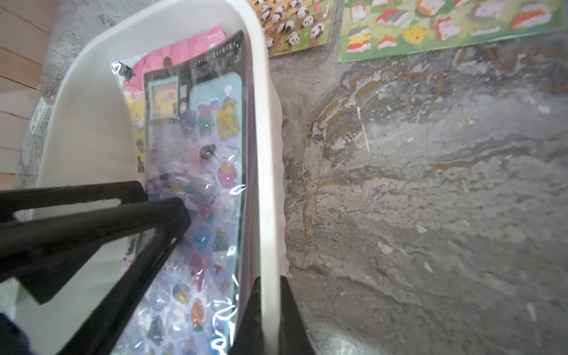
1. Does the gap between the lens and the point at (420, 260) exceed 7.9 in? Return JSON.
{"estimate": false}
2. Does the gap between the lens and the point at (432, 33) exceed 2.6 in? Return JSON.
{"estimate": true}
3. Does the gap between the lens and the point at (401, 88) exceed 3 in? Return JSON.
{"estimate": true}
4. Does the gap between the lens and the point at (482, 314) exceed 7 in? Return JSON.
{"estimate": false}
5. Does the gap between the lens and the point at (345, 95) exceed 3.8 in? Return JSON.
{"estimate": true}
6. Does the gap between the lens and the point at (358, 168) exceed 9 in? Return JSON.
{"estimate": false}
